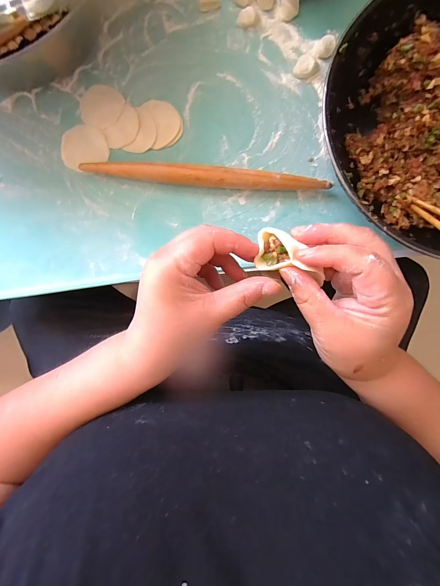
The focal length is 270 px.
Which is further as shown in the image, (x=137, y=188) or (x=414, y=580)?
(x=137, y=188)

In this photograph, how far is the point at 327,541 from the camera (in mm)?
136

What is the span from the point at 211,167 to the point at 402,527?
0.367 m

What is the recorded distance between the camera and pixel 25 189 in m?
0.371

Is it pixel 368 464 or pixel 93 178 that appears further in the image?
pixel 93 178

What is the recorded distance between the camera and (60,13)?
25.7 cm

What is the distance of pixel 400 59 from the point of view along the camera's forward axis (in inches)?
12.37

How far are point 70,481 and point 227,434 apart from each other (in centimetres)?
9.4

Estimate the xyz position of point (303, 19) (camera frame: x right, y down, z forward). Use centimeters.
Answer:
(11.6, -38.2, 37.6)

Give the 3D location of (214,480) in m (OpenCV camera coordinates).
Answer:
(-0.003, 0.106, 0.153)

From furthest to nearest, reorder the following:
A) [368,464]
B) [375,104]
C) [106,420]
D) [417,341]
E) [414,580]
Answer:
[417,341]
[375,104]
[106,420]
[368,464]
[414,580]

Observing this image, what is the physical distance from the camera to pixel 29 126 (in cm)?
36.6

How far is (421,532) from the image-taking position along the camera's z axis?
0.448 ft

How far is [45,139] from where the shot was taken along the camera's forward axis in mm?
367

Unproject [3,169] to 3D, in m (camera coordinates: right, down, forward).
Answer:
(-0.295, -0.168, 0.368)

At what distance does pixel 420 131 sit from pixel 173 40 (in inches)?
13.77

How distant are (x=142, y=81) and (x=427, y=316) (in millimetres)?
2373

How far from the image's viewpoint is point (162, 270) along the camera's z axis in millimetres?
169

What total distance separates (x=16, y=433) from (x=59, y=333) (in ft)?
0.924

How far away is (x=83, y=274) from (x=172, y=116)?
0.245 metres

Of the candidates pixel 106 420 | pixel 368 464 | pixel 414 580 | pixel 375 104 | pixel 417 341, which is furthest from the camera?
pixel 417 341

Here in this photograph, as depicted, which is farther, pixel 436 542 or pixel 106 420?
pixel 106 420

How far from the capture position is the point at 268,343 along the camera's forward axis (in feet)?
1.015
